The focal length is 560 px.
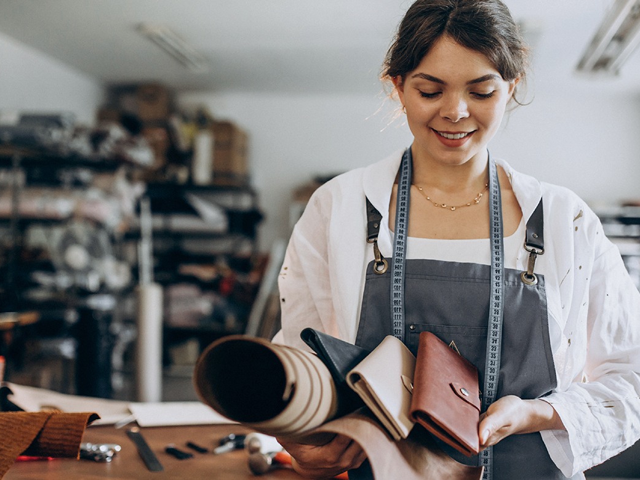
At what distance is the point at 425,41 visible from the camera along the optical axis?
2.93 ft

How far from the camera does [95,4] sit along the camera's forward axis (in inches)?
167

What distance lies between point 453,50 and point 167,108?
19.3 ft

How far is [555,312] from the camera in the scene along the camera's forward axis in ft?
3.05

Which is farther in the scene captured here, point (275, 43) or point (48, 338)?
point (275, 43)

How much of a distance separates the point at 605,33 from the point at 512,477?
310 cm

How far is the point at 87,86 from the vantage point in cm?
619

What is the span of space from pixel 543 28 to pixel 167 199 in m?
3.77

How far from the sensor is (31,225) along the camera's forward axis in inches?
177

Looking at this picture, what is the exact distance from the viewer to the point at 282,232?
674 cm

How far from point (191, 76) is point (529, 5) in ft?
12.0

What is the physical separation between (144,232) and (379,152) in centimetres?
315

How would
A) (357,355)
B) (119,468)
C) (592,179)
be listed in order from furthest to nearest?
(592,179) > (119,468) > (357,355)

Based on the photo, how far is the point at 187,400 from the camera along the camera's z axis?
4.70m

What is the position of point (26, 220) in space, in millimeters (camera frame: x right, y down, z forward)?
(-2160, -147, 4245)

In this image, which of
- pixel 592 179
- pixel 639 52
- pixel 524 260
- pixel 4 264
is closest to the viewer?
pixel 524 260

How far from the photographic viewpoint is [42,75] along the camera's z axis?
5441mm

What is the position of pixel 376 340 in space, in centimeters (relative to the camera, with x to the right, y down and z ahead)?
(10, 17, 95)

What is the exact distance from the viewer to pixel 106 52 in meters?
5.39

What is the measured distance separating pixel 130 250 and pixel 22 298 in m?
2.24

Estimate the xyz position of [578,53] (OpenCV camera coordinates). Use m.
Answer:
(2.30, -1.66, 4.88)

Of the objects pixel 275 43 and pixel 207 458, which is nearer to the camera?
pixel 207 458

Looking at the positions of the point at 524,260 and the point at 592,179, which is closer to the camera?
the point at 524,260
